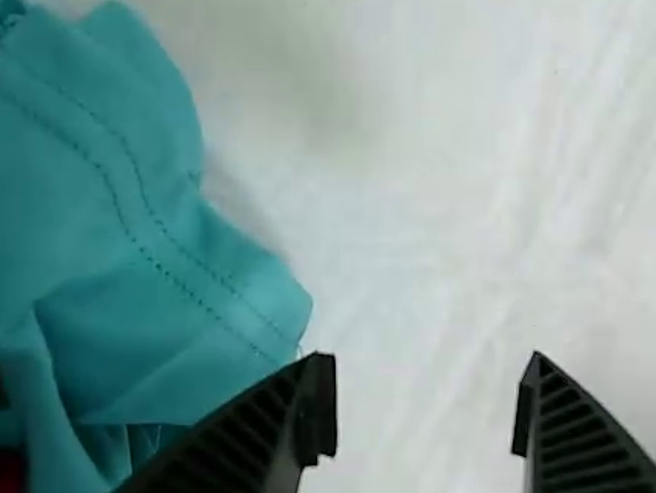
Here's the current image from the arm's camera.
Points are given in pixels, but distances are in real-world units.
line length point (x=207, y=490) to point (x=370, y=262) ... 89 mm
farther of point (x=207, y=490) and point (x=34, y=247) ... point (x=34, y=247)
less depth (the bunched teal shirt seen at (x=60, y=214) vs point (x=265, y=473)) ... point (x=265, y=473)
